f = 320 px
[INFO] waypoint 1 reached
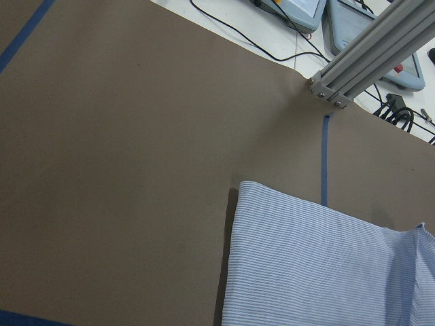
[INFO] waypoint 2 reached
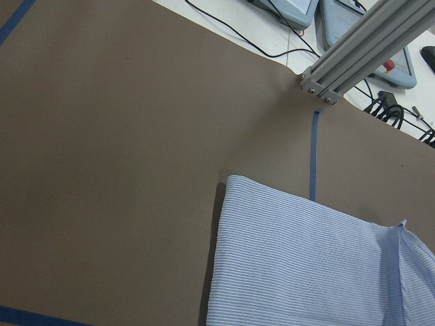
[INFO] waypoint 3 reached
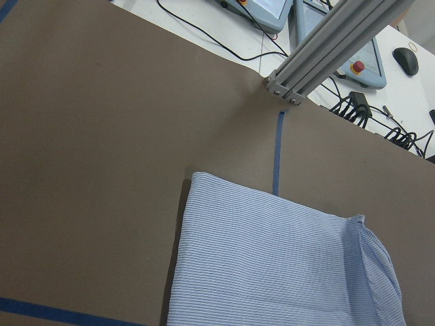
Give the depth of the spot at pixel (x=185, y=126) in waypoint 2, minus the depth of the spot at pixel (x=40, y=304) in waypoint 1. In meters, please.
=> 0.130 metres.
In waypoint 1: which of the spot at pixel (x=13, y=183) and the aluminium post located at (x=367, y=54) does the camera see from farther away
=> The aluminium post located at (x=367, y=54).
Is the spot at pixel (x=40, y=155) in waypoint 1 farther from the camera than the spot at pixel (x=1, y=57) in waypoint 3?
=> No.
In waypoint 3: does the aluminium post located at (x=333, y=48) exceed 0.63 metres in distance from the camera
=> No.
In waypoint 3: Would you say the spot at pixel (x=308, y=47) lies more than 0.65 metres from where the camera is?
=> No.
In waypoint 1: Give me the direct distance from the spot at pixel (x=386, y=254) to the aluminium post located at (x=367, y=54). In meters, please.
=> About 0.265 metres.
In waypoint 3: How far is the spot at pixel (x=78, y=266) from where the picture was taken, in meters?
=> About 0.297 metres.
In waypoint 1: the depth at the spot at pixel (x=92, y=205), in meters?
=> About 0.290 metres.
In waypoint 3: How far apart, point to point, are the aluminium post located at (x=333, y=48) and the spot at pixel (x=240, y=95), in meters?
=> About 0.146 metres.
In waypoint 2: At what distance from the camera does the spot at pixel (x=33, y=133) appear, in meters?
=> About 0.295 metres.
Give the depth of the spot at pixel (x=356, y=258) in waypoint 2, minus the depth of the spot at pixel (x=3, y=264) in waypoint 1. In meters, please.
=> 0.152 metres.
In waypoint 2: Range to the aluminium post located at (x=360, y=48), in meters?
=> About 0.415 metres.
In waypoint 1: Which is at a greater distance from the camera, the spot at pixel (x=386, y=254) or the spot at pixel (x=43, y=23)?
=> The spot at pixel (x=386, y=254).
